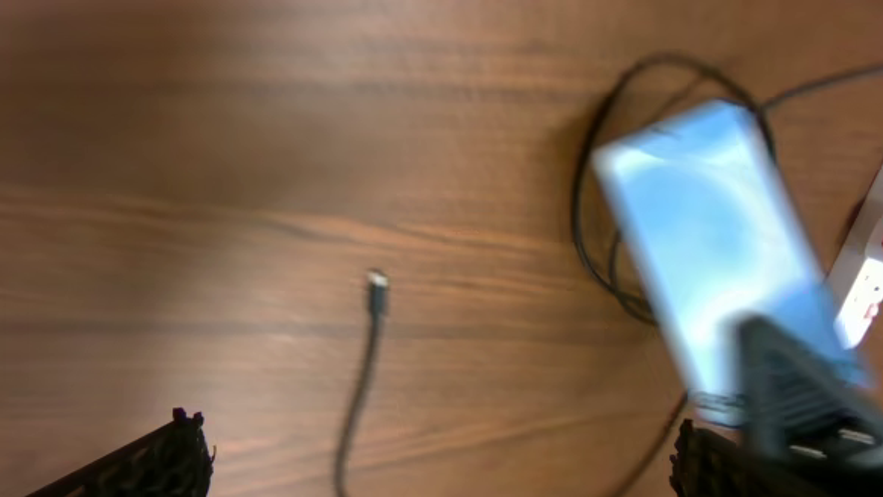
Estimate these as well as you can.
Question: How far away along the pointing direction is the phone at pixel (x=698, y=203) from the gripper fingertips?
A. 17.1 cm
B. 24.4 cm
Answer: A. 17.1 cm

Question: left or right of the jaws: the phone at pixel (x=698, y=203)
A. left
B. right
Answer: B. right

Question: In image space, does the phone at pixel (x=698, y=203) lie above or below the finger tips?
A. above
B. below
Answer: A. above

